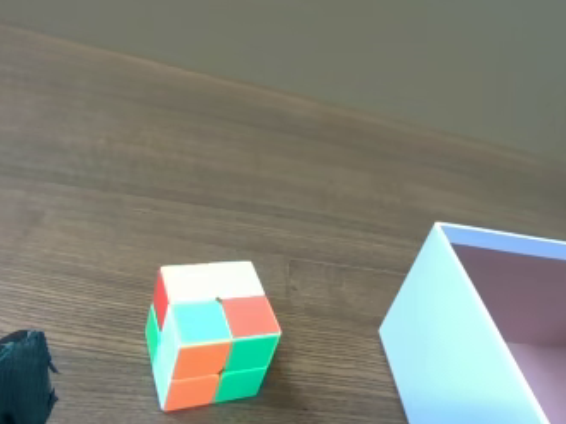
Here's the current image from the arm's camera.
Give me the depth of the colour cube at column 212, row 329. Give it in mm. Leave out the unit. 252
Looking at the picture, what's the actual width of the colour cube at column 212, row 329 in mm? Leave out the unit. 66
